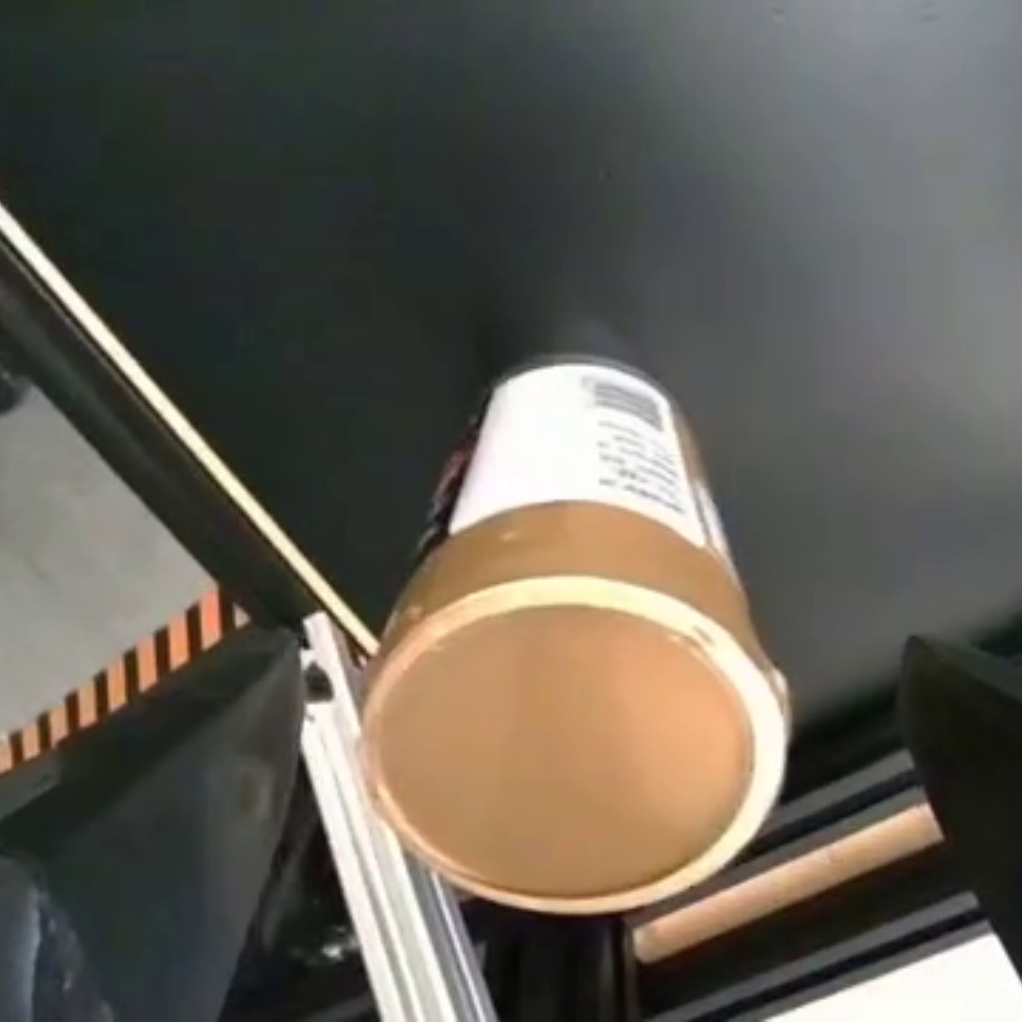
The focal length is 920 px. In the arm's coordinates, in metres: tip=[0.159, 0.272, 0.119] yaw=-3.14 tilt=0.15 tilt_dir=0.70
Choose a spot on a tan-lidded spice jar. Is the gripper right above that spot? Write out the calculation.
Tan-lidded spice jar: pixel (577, 696)
Going straight down, the gripper lands at: (613, 633)
Gap right in the picture ≈ -0.004 m
Gap up in the picture ≈ -0.011 m
Picture right, in the arm's axes = (cos(yaw), sin(yaw)) = (cos(-3.14), sin(-3.14)) = (-1.000, -0.002)
Picture up, in the arm's axes = (-sin(yaw), cos(yaw)) = (0.002, -1.000)
Move = gap right * picture right + gap up * picture up = -0.004 * (-1.000, -0.002) + (-0.011) * (0.002, -1.000) = (0.004, 0.011) m
New position = tip + move = (0.159, 0.272) + (0.004, 0.011) = (0.163, 0.283) m
Distance to move = sqrt(0.004^2 + 0.011^2) = 0.012 m
Lined up (within 0.02 m)? 0.012 < 0.02, so yes
